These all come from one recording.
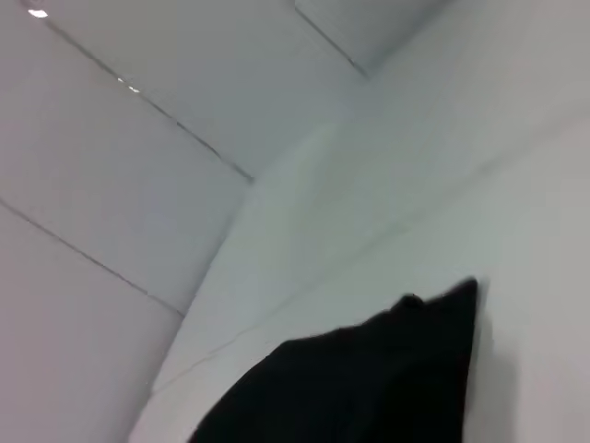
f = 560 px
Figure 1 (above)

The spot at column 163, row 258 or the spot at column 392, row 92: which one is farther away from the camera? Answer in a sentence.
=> Seen from the camera, of the spot at column 163, row 258 and the spot at column 392, row 92 the further one is the spot at column 163, row 258.
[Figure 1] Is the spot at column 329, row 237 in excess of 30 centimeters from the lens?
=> Yep.
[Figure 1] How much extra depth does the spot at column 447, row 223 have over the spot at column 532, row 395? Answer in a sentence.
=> With the spot at column 532, row 395 set to zero depth, the spot at column 447, row 223 sits at 18.7 centimeters.
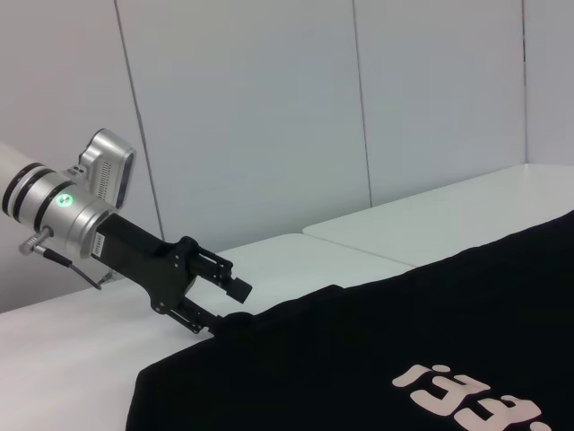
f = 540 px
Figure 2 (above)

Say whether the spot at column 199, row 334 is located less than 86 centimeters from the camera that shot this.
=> Yep.
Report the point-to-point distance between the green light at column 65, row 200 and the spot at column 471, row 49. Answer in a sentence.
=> The distance separating the green light at column 65, row 200 and the spot at column 471, row 49 is roughly 82.8 centimeters.
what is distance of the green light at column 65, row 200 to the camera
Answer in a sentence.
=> The green light at column 65, row 200 lies at roughly 50.5 centimeters from the camera.
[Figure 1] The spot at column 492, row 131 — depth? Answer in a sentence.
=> In camera coordinates, the spot at column 492, row 131 has a depth of 51.7 centimeters.
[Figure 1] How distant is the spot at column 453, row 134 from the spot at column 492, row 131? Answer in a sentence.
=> The real-world distance between the spot at column 492, row 131 and the spot at column 453, row 134 is approximately 7.1 centimeters.
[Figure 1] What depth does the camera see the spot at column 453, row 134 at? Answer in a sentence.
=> Seen from the camera, the spot at column 453, row 134 lies at a depth of 58.5 centimeters.
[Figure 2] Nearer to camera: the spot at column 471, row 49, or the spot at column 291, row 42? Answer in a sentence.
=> Between the spot at column 471, row 49 and the spot at column 291, row 42, the one more in the foreground is the spot at column 291, row 42.
